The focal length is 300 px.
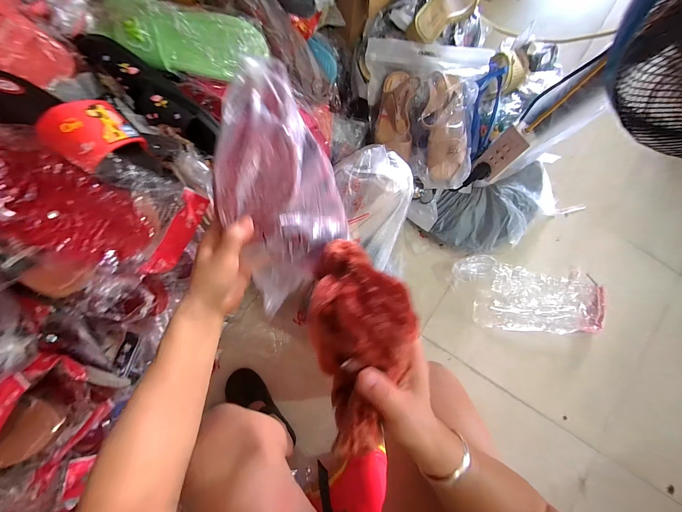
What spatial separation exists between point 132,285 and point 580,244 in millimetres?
1193

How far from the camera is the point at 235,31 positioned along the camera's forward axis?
0.52 m

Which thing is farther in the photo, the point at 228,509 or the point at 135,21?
the point at 135,21

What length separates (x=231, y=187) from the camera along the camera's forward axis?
1.091 feet

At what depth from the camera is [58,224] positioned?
343 millimetres

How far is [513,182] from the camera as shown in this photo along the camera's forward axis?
0.85 meters

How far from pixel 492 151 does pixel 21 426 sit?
0.90m

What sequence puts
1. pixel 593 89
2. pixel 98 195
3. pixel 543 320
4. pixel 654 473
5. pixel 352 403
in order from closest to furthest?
1. pixel 352 403
2. pixel 98 195
3. pixel 593 89
4. pixel 543 320
5. pixel 654 473

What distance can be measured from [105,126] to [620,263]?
1.31 metres

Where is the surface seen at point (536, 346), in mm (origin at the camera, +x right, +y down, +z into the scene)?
(570, 263, 880)

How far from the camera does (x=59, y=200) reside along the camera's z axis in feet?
1.12

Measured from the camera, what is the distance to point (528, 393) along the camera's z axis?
87.8 centimetres

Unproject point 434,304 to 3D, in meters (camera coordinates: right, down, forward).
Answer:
(0.270, 0.141, 0.871)

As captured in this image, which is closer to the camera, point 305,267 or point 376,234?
point 305,267

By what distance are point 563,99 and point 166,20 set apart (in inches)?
26.14

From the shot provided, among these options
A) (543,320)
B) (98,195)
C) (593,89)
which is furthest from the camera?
(543,320)

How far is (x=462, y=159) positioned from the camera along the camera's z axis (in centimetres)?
72.9

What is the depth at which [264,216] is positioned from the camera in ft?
1.14

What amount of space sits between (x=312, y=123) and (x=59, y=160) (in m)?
0.46

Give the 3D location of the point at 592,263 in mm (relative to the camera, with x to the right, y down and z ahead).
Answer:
(804, 23, 967)

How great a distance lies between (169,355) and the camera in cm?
29.9

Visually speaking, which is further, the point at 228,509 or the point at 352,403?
the point at 228,509

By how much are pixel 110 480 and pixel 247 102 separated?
0.38 metres
